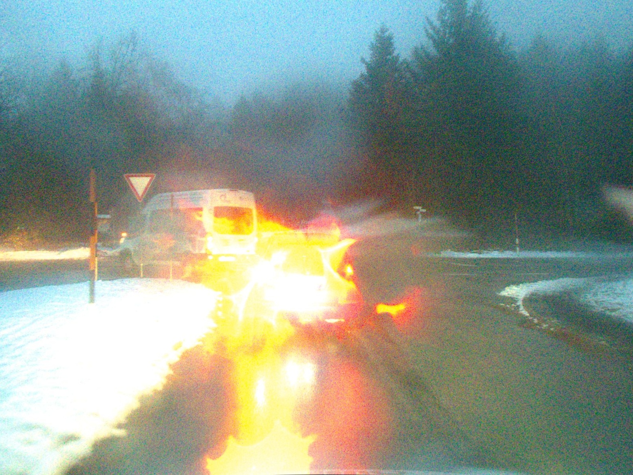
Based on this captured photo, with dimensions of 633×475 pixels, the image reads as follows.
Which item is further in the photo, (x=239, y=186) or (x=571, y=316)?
(x=239, y=186)

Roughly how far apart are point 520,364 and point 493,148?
157ft

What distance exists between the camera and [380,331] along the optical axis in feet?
32.8

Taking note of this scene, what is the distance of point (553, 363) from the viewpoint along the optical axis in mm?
7776

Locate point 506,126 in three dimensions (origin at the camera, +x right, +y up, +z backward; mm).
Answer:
(16186, 8986, -54124)

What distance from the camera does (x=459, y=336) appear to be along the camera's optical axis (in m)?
9.62

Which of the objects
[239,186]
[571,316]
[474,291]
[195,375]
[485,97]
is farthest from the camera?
[485,97]

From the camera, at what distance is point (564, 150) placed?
45304 mm

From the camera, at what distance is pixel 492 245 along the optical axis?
42264 mm

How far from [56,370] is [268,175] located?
424 cm

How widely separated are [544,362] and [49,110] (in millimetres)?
38549

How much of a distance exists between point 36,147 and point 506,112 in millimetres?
36757

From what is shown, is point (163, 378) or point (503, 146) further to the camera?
point (503, 146)

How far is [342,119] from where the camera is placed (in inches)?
2224

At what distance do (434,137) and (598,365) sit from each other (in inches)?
1720

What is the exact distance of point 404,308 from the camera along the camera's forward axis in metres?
13.1

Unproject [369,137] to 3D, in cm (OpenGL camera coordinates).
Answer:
(457, 813, -5472)

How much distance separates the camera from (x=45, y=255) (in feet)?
115

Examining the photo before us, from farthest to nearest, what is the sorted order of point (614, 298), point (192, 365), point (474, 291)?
point (474, 291)
point (614, 298)
point (192, 365)

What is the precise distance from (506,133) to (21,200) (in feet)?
120

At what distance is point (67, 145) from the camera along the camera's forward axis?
38.4 metres

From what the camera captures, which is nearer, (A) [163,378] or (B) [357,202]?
(A) [163,378]

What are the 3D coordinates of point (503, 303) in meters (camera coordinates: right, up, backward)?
(4.18, -1.39, -14.24)
